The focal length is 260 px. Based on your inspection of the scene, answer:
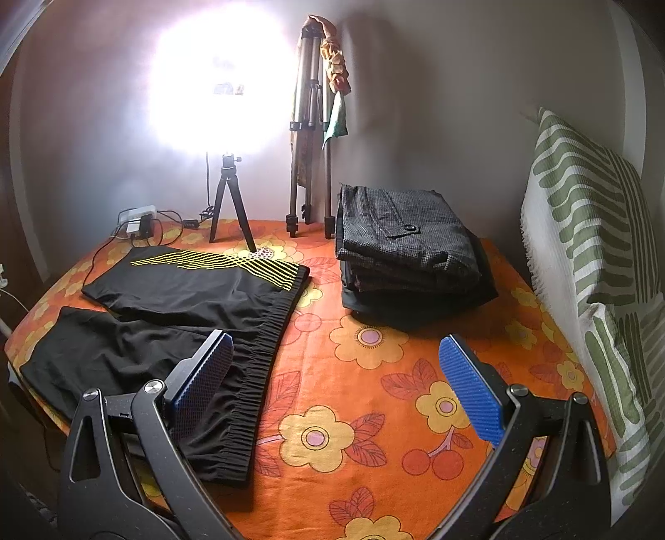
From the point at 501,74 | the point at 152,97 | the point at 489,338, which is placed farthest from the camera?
the point at 152,97

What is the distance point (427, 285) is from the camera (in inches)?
12.82

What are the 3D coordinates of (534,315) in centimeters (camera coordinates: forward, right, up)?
(36.4, 37.2, -9.7)

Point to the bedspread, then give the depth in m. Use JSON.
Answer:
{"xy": [373, 394], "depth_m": 0.258}

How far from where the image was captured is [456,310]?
34.7 centimetres

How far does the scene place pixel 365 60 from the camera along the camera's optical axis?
444 mm

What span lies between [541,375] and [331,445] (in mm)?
306

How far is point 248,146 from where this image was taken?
56.6cm

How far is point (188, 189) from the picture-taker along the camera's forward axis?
24.68 inches

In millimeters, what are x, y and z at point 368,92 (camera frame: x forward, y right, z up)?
(486, 78, 385)

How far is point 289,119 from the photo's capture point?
1.720ft

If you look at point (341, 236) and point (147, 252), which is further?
point (147, 252)

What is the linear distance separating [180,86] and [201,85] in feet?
0.298

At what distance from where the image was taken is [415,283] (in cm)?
32.7

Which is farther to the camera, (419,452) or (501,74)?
(501,74)

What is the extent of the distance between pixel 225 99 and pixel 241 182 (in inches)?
9.00

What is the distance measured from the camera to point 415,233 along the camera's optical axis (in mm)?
387

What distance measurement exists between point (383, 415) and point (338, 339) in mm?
122
